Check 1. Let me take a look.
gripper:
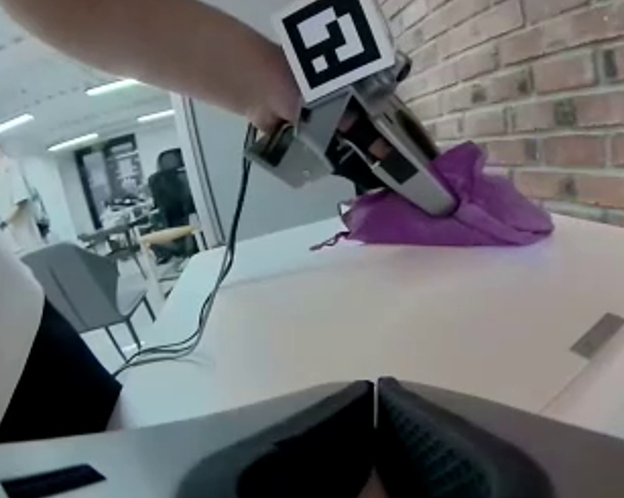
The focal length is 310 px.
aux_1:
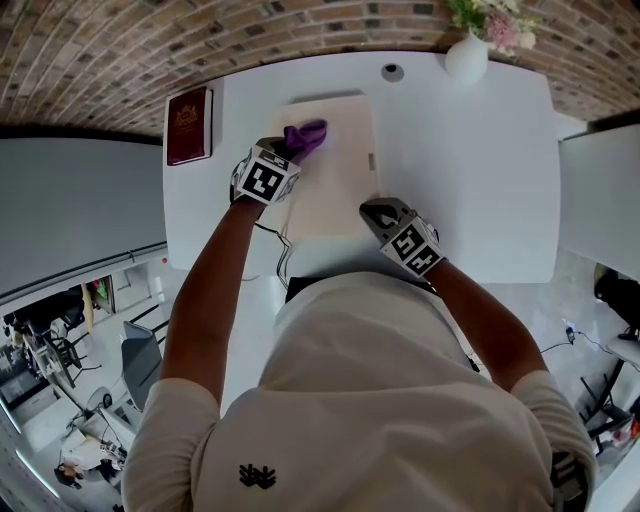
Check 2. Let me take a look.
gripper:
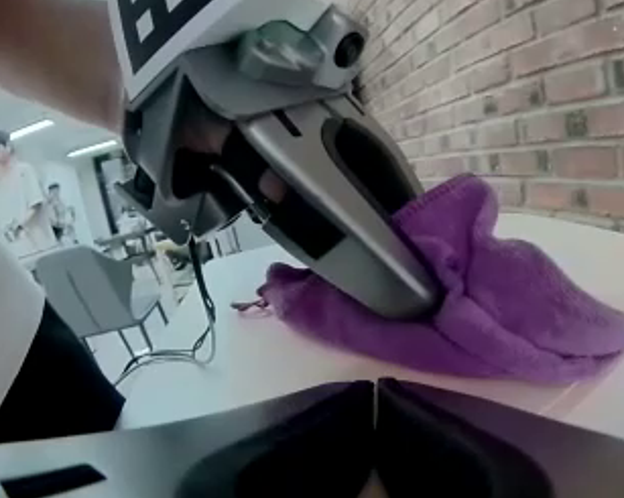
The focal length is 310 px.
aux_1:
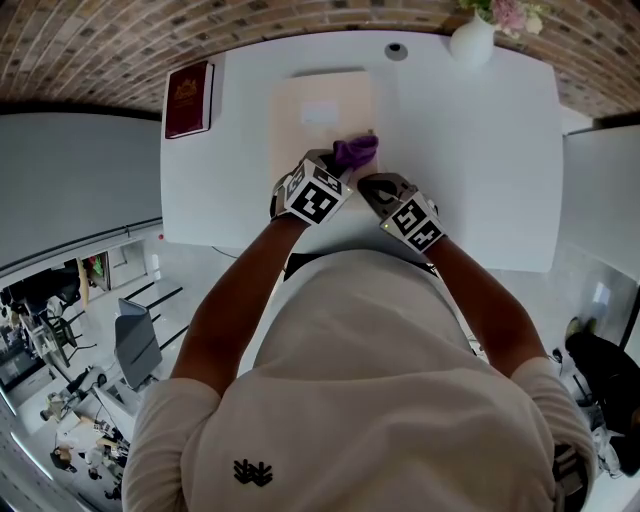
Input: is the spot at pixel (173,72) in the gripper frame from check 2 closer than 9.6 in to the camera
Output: yep
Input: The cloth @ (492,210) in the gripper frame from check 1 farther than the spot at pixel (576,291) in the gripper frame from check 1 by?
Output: ~3.1 in
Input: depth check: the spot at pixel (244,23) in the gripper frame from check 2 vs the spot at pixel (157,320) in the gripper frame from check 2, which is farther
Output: the spot at pixel (157,320) in the gripper frame from check 2
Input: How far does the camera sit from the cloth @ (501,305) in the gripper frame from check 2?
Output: ~4.6 in
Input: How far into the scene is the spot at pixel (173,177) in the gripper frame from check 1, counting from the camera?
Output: ~101.0 in
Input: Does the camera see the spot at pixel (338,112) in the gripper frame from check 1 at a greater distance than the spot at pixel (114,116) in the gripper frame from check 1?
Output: nope
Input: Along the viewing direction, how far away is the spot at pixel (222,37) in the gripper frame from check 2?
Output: ~4.2 in
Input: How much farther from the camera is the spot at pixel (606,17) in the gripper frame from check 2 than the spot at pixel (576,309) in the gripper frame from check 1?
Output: 4.1 in
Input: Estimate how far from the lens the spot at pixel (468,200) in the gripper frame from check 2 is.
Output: ~5.1 in
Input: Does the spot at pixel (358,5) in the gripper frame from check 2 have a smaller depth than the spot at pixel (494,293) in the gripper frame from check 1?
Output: nope
